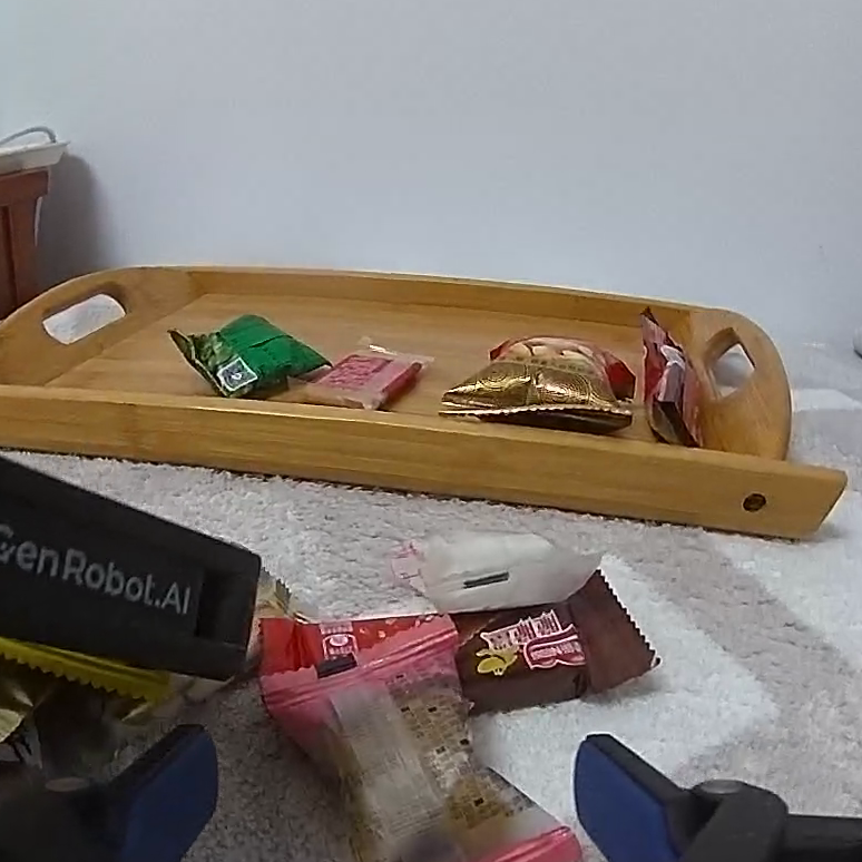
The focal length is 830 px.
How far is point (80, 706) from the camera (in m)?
0.187
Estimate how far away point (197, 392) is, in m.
0.360
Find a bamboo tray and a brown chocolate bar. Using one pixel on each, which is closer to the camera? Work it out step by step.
Bamboo tray: pixel (430, 452), depth ≈ 28.2 cm
Brown chocolate bar: pixel (566, 648), depth ≈ 20.1 cm
Depths: 20.1 < 28.2
Closer: brown chocolate bar
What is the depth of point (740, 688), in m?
0.207
